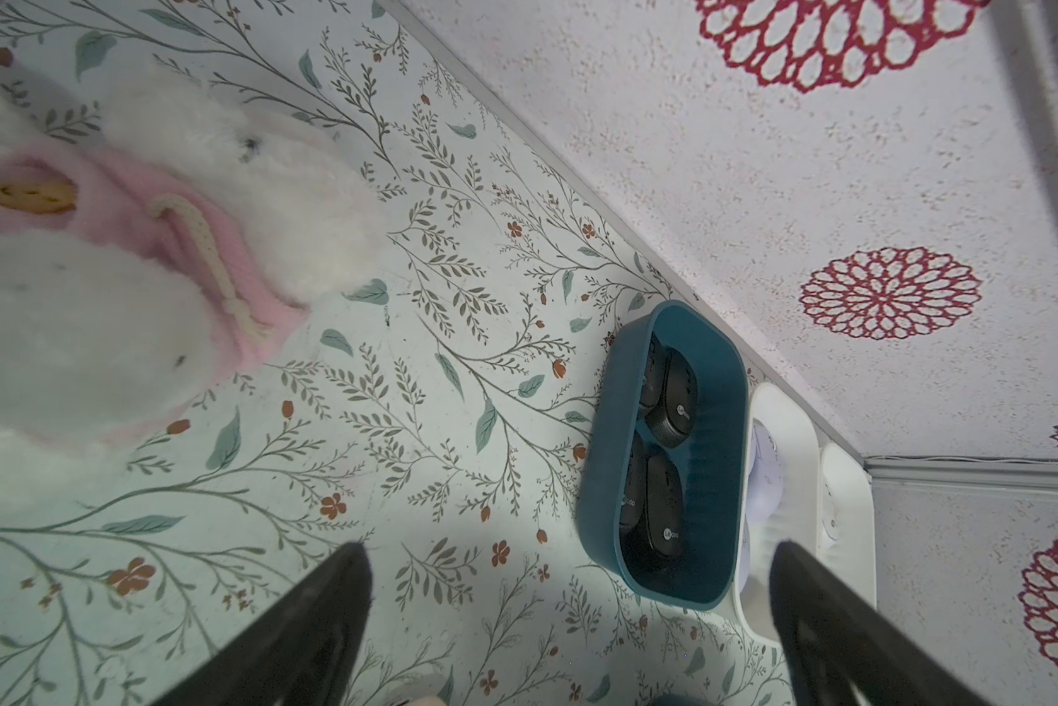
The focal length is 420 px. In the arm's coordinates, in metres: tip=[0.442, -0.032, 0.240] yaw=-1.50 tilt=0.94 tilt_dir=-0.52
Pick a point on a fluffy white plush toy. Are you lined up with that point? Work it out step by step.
Fluffy white plush toy: pixel (178, 239)
Where the gripper would land, going straight down: (354, 488)
Offset right in the image ~ -0.094 m
Offset up in the image ~ 0.098 m
Image right, in the arm's axes = (cos(yaw), sin(yaw)) = (cos(-1.50), sin(-1.50)) = (0.071, -0.997)
Image up, in the arm's axes = (-sin(yaw), cos(yaw)) = (0.997, 0.071)
Move = offset right * image right + offset up * image up = -0.094 * (0.071, -0.997) + 0.098 * (0.997, 0.071) = (0.091, 0.101) m
Target = tip + move = (0.442, -0.032) + (0.091, 0.101) = (0.533, 0.069) m
Distance to move = sqrt(0.091**2 + 0.101**2) = 0.136 m
Lined up (within 0.02 m)? 0.136 >= 0.02, so no
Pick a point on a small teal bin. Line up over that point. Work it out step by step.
Small teal bin: pixel (708, 460)
Where the gripper would land, going straight down: (354, 488)
Offset right in the image ~ 0.341 m
Offset up in the image ~ 0.011 m
Image right, in the arm's axes = (cos(yaw), sin(yaw)) = (cos(-1.50), sin(-1.50)) = (0.071, -0.997)
Image up, in the arm's axes = (-sin(yaw), cos(yaw)) = (0.997, 0.071)
Move = offset right * image right + offset up * image up = 0.341 * (0.071, -0.997) + 0.011 * (0.997, 0.071) = (0.035, -0.339) m
Target = tip + move = (0.442, -0.032) + (0.035, -0.339) = (0.477, -0.371) m
Distance to move = sqrt(0.035**2 + (-0.339)**2) = 0.341 m
Already lined up (within 0.02 m)? 0.341 >= 0.02, so no
